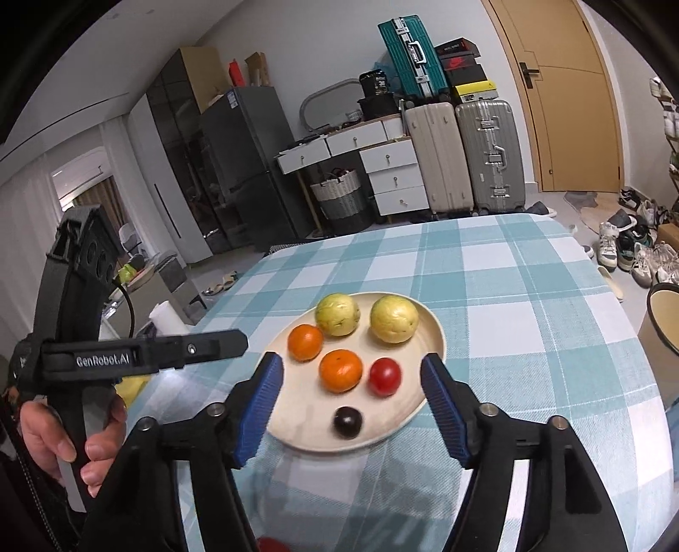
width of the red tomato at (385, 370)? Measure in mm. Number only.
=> 30
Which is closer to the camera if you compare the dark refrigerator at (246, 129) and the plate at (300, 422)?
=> plate
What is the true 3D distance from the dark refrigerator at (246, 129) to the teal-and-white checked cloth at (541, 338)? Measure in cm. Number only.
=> 237.0
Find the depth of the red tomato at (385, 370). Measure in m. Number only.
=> 0.223
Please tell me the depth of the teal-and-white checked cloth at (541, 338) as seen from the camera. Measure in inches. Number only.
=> 8.9
